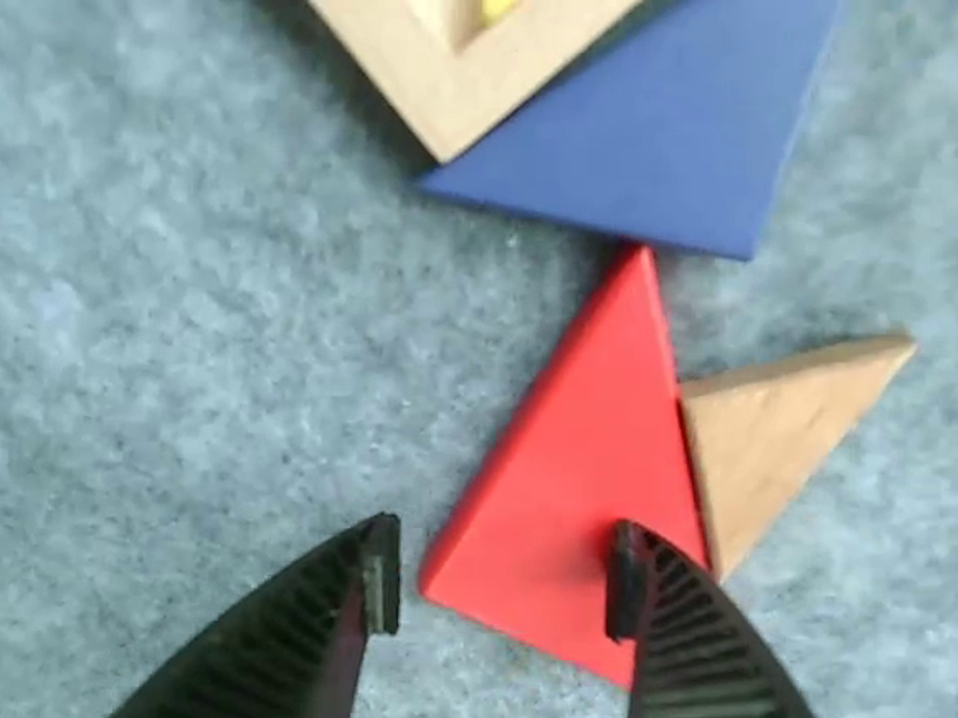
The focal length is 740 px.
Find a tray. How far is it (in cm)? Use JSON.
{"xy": [455, 85], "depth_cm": 10.0}
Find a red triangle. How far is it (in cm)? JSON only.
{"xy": [578, 464], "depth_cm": 12.7}
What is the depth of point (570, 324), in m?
0.123
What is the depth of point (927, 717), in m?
0.153
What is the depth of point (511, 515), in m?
0.132
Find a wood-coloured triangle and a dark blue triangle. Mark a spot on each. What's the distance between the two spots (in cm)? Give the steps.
Wood-coloured triangle: at (768, 433), depth ≈ 12.1 cm
Dark blue triangle: at (678, 134), depth ≈ 10.2 cm
Gap across the image ≈ 4.7 cm
Depth gap = 12.1 − 10.2 = 1.9 cm
Total distance = √(gap across the image² + depth gap²) = √(4.7² + 1.9²) = 5.1 cm
